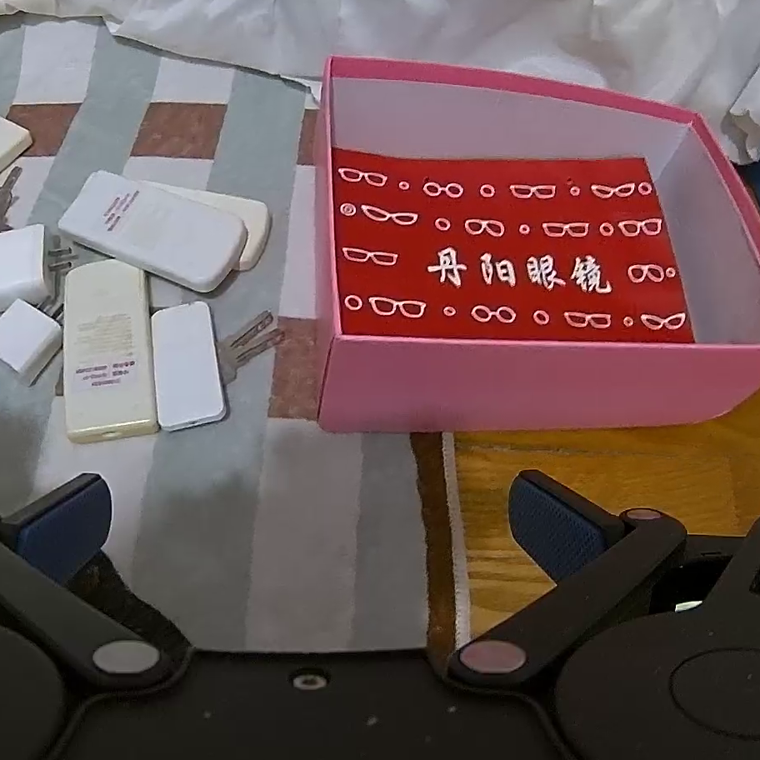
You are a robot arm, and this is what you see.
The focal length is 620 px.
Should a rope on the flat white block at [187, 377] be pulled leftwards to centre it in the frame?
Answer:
no
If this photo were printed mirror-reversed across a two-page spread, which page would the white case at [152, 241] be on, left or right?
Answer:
right
